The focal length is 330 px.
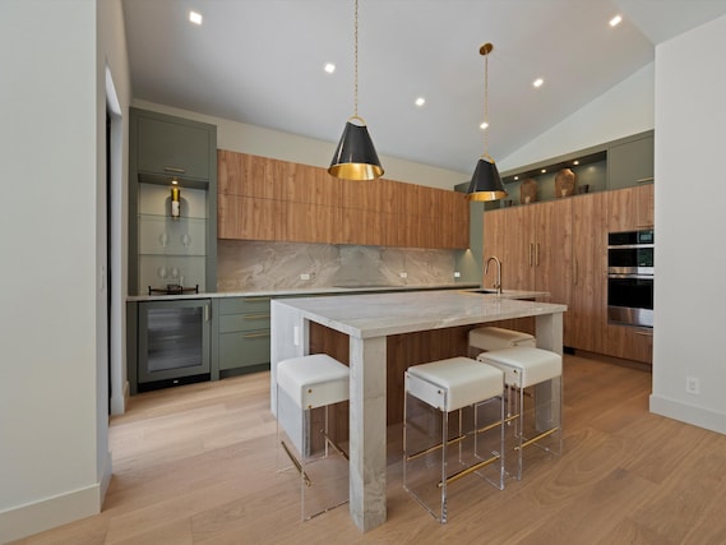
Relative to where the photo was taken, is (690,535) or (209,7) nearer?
(690,535)

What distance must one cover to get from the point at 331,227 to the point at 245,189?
108 centimetres

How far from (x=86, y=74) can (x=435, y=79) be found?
316cm

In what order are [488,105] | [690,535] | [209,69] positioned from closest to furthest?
[690,535] < [209,69] < [488,105]

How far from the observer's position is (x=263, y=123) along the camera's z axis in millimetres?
3959

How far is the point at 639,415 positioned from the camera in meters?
2.40

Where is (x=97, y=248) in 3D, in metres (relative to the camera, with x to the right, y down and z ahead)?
(-1.17, -0.11, 1.52)

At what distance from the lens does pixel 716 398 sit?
2.17 m

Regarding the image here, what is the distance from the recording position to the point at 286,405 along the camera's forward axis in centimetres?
220

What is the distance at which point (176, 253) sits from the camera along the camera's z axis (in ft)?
11.6

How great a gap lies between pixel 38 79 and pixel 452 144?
14.7ft

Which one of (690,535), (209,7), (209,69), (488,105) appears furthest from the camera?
(488,105)

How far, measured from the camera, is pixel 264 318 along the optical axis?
137 inches

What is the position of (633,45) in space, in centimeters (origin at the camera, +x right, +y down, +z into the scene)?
(289, -242, 340)

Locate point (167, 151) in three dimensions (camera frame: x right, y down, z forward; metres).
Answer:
(-1.77, -1.11, 3.12)

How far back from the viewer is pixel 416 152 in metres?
4.94

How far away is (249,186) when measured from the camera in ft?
11.9

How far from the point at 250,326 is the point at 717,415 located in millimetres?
3790

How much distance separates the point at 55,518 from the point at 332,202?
3.46 m

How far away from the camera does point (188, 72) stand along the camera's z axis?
3.14 m

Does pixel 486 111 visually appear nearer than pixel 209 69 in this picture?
No

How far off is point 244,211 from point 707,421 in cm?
428

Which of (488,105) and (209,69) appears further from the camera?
(488,105)
